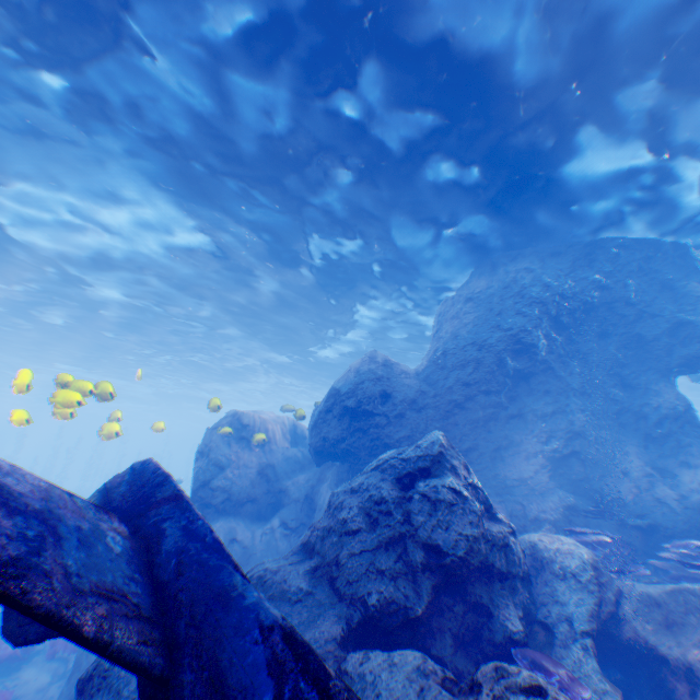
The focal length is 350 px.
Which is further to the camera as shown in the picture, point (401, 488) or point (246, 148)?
point (246, 148)

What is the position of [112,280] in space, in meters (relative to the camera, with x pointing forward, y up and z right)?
(17.47, 3.47, -11.87)

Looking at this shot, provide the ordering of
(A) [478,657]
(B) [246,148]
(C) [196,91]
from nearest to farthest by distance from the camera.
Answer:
(A) [478,657], (C) [196,91], (B) [246,148]

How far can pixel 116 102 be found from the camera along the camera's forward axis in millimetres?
8805

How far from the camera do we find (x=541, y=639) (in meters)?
5.57

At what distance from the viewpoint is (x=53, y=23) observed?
7.29 metres

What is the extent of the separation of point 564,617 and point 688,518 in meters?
6.35

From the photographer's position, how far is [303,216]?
12.3 meters

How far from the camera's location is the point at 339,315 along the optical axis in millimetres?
19734

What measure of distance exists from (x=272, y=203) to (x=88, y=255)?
9695 mm

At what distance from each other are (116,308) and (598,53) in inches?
926

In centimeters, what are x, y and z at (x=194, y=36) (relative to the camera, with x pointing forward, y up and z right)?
(736, 659, -328)

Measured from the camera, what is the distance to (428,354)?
12.9 metres

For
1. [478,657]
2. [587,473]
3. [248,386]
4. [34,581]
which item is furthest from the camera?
[248,386]

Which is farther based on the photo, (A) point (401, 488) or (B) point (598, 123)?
(B) point (598, 123)

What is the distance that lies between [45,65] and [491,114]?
10.5 metres

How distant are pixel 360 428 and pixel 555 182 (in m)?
9.45

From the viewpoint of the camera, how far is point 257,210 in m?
12.2

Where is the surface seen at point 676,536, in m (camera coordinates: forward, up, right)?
(9.09, -4.84, 8.48)

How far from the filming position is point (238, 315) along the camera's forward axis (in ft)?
67.4

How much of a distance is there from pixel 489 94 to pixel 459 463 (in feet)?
27.1

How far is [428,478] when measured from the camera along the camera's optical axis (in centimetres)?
590

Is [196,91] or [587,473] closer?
[196,91]
